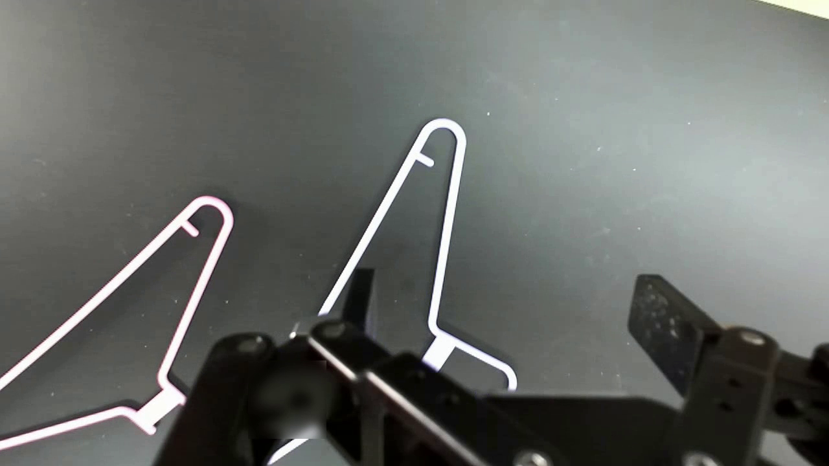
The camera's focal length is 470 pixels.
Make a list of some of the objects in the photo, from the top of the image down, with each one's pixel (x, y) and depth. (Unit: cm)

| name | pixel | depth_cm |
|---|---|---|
| white plastic hanger | [444, 343] | 44.9 |
| pink plastic hanger | [170, 397] | 45.3 |

